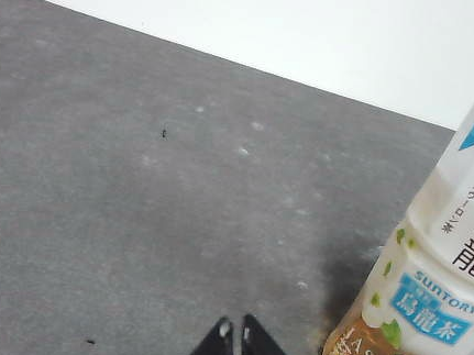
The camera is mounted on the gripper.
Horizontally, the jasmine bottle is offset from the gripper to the right.
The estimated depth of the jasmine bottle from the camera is 8.1 inches.
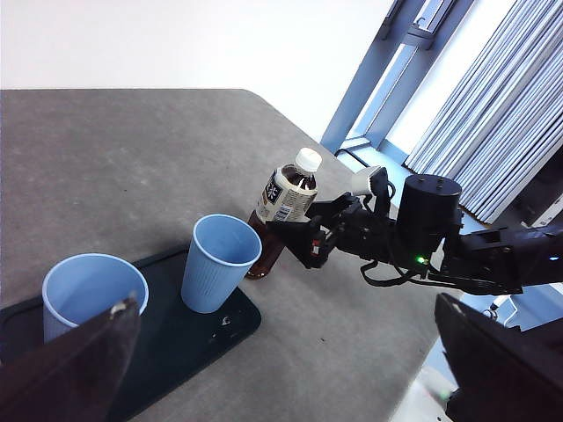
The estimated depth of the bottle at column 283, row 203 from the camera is 20.4 inches.
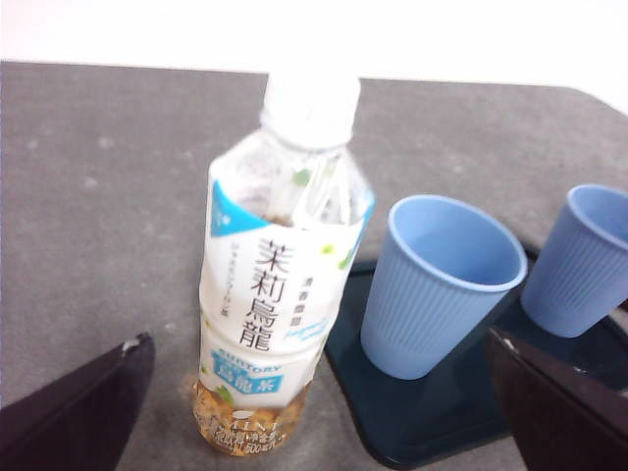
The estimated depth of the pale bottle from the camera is 6.5 inches.
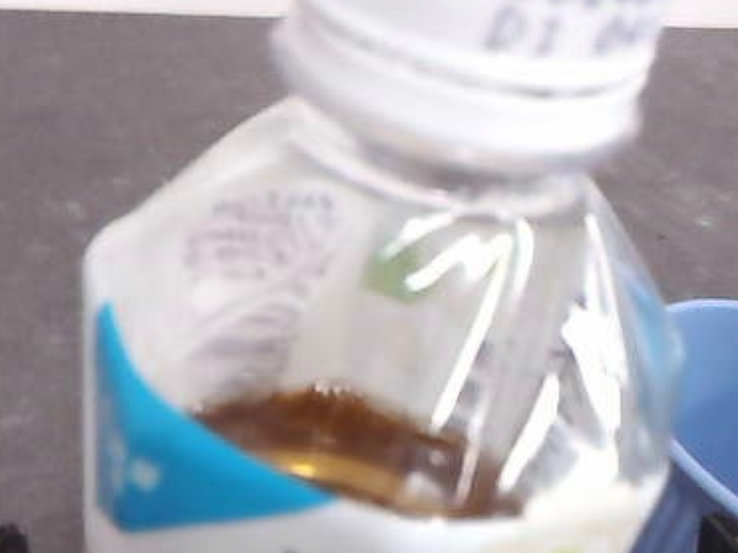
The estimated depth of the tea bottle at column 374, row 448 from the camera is 3.5 inches.
